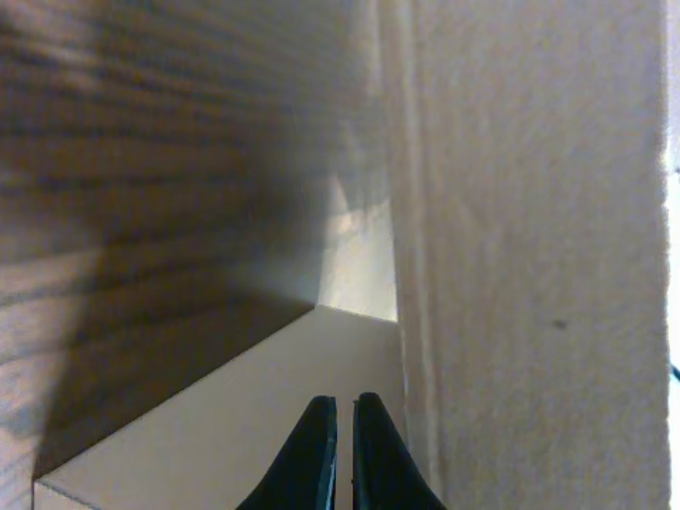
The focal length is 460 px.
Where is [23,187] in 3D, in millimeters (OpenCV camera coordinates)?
(-68, -14, 98)

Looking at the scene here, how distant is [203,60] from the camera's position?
0.146 meters

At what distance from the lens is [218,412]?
6.31 inches

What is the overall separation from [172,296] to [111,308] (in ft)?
0.087

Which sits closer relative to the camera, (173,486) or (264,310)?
(173,486)

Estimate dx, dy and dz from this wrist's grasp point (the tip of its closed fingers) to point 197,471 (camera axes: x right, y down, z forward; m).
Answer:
(-0.039, 0.027, 0.033)

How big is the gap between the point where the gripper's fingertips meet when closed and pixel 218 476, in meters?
0.054

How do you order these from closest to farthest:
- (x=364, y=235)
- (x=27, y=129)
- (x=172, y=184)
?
1. (x=27, y=129)
2. (x=172, y=184)
3. (x=364, y=235)

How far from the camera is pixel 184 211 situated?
0.495 feet

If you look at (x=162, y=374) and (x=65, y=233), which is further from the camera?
(x=162, y=374)

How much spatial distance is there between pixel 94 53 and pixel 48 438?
96 mm

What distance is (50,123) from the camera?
101 millimetres

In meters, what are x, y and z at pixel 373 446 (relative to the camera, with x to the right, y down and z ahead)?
(0.005, 0.030, 0.070)

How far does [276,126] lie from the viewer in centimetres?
20.0

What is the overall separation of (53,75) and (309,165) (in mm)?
148

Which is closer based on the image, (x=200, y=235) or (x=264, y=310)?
(x=200, y=235)

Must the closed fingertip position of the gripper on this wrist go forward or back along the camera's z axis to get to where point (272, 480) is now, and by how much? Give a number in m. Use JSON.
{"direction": "back", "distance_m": 0.034}

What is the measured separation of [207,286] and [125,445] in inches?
2.35

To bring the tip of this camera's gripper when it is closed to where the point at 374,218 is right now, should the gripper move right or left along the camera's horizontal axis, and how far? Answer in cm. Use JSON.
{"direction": "right", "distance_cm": 3.0}

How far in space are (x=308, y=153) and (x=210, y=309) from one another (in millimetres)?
100

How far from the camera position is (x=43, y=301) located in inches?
4.25

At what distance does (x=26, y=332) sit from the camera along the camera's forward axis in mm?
105

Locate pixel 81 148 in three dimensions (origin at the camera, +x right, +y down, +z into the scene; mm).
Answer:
(-62, -26, 110)

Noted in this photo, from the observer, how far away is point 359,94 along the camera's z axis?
295 mm

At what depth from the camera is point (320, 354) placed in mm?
226

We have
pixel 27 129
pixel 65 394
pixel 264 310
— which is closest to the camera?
pixel 27 129

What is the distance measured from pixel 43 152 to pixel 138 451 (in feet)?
0.280
